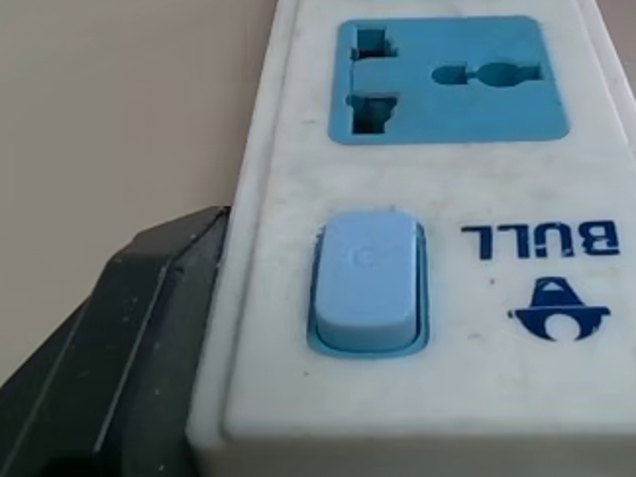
I'm trying to figure out if pixel (613, 163) or pixel (152, 326) is closer to the camera. Which?
pixel (152, 326)
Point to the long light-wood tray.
Not in the image.
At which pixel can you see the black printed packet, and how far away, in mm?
Not found.
Is the pale blue switch further away from the camera than pixel (538, 52)? (yes/no)
No.
